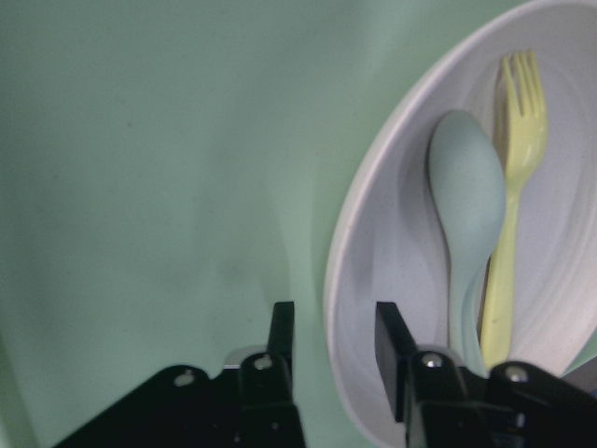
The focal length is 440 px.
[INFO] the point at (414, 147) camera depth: 7.8 inches.
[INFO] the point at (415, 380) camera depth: 4.1 inches.
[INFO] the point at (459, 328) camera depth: 9.2 inches.
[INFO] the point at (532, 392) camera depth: 3.8 inches.
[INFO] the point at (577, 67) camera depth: 8.3 inches.
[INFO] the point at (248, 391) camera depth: 3.9 inches.
